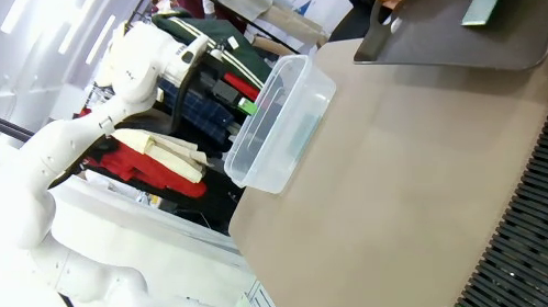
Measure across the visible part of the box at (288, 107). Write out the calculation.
True span ≈ 29.9 cm
Edge pixels: (247, 186), (313, 63)
Span in the image = sqrt((313 - 247)^2 + (186 - 63)^2) = 140 px
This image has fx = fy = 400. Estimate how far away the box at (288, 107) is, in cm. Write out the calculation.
Distance from the camera = focal length * true span / span in the image = 400 * 29.9 / 140 = 85.4 cm
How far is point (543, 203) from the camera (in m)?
0.372
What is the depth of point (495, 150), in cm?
47.0
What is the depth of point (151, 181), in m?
2.048
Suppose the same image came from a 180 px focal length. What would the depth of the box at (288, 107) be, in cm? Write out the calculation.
Distance from the camera = focal length * true span / span in the image = 180 * 29.9 / 140 = 38.4 cm
